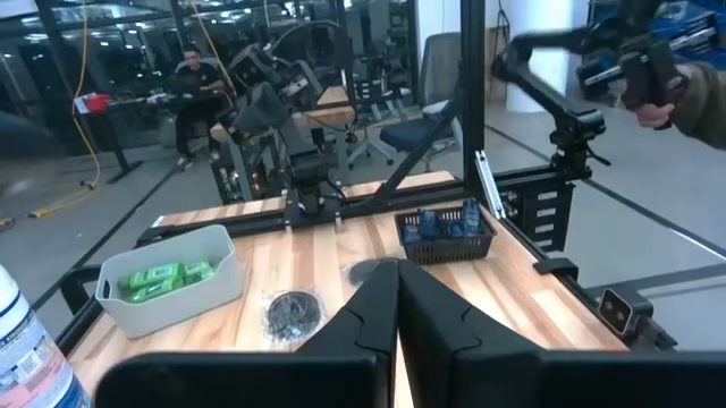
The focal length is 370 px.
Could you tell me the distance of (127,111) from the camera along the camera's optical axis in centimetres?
369.1

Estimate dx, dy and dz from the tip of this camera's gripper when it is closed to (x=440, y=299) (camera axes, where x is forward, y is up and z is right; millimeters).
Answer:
(-31, -1, 6)

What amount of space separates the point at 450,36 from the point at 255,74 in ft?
7.756

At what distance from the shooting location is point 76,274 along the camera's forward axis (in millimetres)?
650

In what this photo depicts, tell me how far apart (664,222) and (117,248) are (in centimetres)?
349.5

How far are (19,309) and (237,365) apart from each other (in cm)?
44.6

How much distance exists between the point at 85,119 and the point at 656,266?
4935mm

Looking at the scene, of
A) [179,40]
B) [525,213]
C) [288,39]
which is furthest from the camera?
[179,40]

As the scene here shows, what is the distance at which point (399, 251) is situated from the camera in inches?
26.49

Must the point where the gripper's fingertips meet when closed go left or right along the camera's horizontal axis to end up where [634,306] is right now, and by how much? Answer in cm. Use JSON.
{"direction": "right", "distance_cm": 29.4}

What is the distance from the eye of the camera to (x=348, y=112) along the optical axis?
1.996 meters

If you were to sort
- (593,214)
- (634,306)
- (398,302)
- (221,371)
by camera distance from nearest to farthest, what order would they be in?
(221,371) < (398,302) < (634,306) < (593,214)

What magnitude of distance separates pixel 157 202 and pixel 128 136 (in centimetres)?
131.4

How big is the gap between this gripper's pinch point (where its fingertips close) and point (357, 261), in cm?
55.5

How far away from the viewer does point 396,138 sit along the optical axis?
254.0 cm

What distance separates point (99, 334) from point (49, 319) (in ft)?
6.174

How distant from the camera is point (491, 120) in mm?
4272

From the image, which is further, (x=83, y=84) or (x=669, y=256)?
(x=83, y=84)

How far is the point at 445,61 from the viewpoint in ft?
8.502

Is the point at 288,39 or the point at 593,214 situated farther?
the point at 593,214

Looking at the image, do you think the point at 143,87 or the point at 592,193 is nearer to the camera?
the point at 592,193

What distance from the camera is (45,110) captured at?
12.464ft

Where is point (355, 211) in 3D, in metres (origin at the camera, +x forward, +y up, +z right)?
(0.814, -0.008, -0.022)

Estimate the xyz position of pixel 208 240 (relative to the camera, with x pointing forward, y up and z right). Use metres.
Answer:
(0.664, -0.060, -0.285)

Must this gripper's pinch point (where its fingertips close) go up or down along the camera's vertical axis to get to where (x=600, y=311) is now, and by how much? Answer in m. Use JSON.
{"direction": "down", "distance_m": 0.111}

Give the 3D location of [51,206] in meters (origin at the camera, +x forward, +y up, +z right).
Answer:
(3.437, 0.010, -2.970)

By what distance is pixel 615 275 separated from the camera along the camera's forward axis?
1.761 metres
